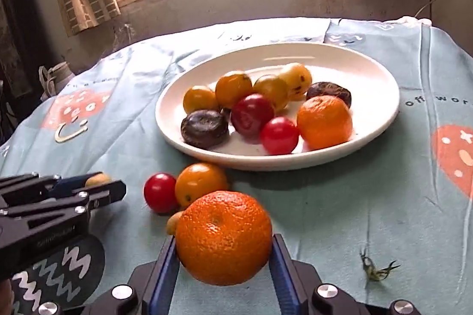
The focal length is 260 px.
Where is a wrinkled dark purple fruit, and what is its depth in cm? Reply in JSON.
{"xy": [204, 128], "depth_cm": 22.9}
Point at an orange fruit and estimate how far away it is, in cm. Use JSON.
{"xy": [223, 235], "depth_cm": 10.4}
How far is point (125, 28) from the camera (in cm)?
106.6
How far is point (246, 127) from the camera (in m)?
0.22
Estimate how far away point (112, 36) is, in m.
1.16
